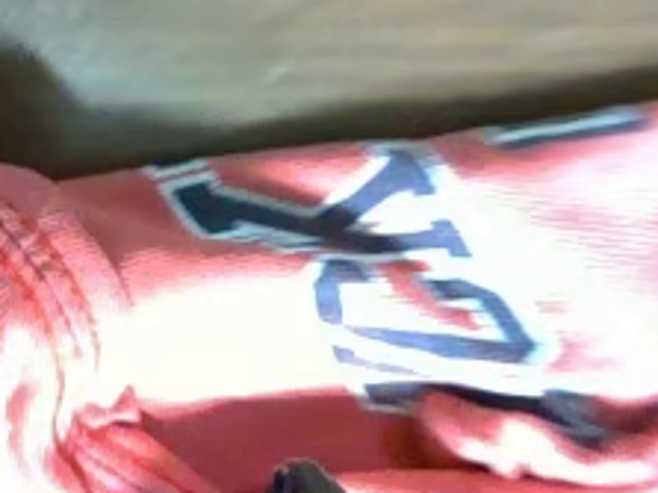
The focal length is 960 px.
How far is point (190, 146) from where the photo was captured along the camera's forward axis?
0.169 m

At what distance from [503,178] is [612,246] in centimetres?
2.9

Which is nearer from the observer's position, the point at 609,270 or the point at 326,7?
the point at 326,7

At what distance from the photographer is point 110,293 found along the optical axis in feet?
0.505

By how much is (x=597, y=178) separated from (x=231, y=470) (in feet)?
0.290

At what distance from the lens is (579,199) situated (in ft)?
0.642

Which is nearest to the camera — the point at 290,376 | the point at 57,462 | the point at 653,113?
the point at 57,462

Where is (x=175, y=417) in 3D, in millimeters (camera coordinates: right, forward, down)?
(-28, 175, 31)

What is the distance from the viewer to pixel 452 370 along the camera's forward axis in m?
0.195

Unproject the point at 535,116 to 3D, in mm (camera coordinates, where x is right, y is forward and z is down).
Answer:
(39, 199, -26)

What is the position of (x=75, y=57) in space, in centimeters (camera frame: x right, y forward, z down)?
(-4.2, 15.4, -3.1)

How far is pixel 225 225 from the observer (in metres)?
0.169

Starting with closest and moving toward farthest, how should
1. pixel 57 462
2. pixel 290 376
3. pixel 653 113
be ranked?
pixel 57 462 → pixel 290 376 → pixel 653 113

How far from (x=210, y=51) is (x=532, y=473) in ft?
0.350

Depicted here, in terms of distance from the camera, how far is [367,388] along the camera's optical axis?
19.1 cm

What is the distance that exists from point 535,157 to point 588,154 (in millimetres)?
11

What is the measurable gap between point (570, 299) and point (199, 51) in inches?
3.46

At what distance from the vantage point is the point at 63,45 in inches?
6.00

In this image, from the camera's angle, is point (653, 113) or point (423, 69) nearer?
point (423, 69)

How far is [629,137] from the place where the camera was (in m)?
0.199

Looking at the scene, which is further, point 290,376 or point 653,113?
point 653,113

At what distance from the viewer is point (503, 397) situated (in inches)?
7.93
